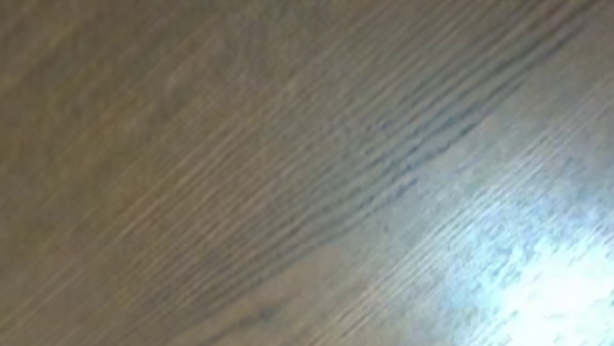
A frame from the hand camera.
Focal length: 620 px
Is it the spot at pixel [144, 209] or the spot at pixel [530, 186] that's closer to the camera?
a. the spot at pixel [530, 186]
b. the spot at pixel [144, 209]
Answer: b
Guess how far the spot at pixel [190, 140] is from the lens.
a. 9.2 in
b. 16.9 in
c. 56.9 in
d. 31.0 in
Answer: a
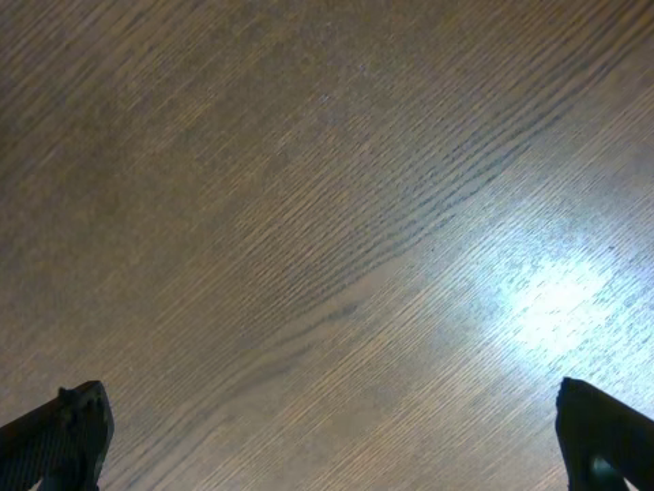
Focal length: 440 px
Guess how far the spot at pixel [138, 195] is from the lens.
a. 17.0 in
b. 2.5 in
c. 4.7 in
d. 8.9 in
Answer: d
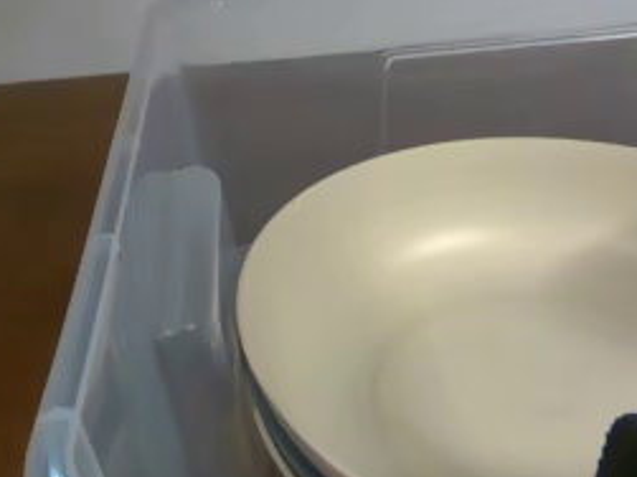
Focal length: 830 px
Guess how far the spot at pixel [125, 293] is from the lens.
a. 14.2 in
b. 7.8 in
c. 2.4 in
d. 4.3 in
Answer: b
